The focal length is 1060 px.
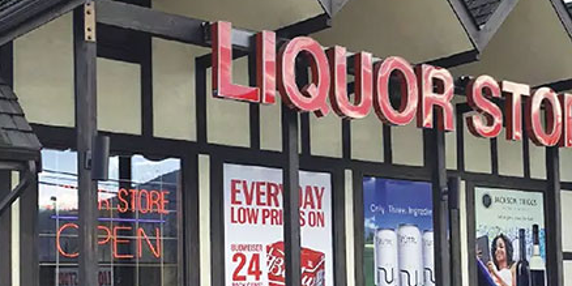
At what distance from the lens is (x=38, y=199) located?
857 cm

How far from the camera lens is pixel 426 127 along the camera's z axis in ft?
30.6

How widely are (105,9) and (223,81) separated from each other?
3.26 feet

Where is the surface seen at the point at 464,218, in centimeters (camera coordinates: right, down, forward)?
(207, 88, 1231)

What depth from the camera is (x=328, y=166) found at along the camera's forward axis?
10802 millimetres

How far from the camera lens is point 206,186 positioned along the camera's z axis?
31.9 feet

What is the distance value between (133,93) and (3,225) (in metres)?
1.72

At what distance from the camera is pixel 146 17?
25.2 feet

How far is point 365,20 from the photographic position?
10418 millimetres

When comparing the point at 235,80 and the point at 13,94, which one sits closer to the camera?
the point at 13,94

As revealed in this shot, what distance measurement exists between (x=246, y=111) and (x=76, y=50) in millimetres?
3168

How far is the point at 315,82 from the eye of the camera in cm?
838

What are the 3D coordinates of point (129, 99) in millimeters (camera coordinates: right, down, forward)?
(-1360, -376, 9221)

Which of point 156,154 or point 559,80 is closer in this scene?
point 156,154

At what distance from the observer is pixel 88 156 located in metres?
7.04

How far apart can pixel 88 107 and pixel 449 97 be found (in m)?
3.76

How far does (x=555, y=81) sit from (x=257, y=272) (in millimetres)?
4056

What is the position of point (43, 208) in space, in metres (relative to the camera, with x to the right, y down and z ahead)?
(-1.98, 0.53, 8.63)

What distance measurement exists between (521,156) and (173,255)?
5499 millimetres

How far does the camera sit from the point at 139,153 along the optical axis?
9267 millimetres

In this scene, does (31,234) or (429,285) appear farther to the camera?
(429,285)
